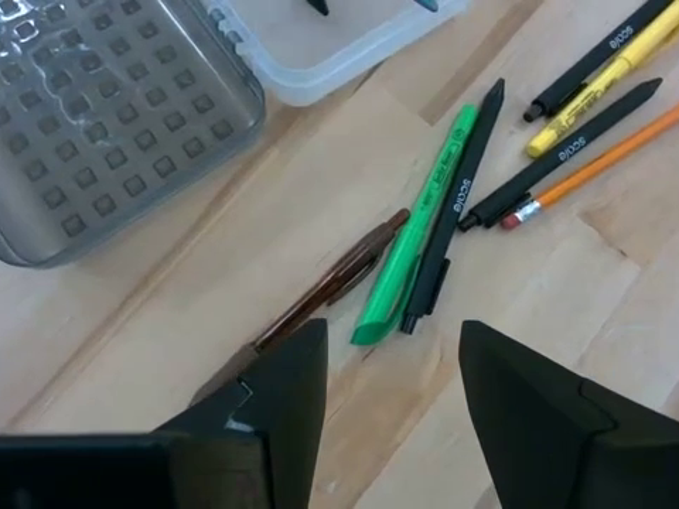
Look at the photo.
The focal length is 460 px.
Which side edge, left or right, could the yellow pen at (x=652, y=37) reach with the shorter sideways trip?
Right
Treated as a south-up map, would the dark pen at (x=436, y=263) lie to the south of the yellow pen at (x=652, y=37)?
No
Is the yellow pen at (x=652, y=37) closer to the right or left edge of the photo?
Right
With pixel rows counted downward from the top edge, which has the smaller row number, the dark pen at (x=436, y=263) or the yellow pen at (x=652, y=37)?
The yellow pen
